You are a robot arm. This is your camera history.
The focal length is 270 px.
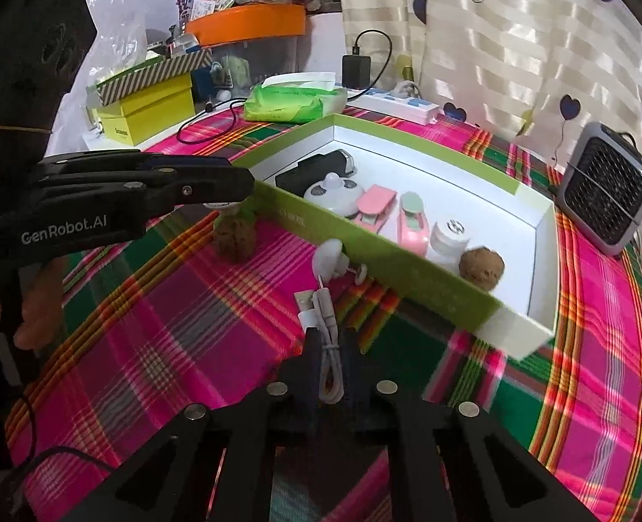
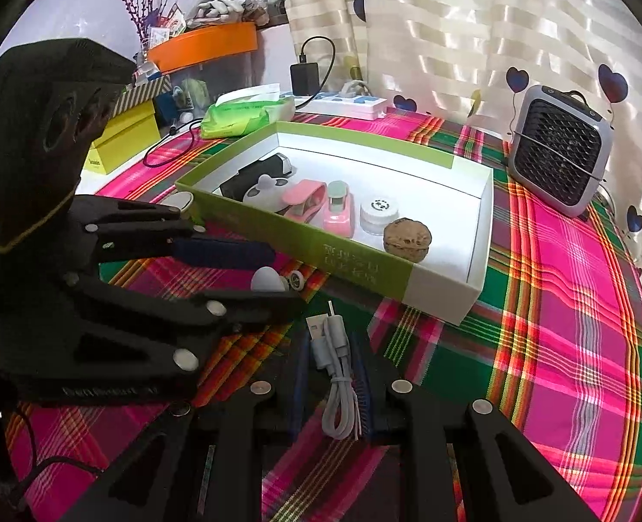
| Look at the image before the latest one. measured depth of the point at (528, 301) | 5.6 inches |
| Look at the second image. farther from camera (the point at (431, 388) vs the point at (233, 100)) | the point at (233, 100) |
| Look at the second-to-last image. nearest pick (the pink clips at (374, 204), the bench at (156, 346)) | the bench |
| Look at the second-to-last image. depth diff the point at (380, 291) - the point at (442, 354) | 1.1 inches |
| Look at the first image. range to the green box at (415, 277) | 5.3 inches |
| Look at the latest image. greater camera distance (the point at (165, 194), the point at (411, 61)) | the point at (411, 61) |
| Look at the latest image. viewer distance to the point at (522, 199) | 8.8 inches |
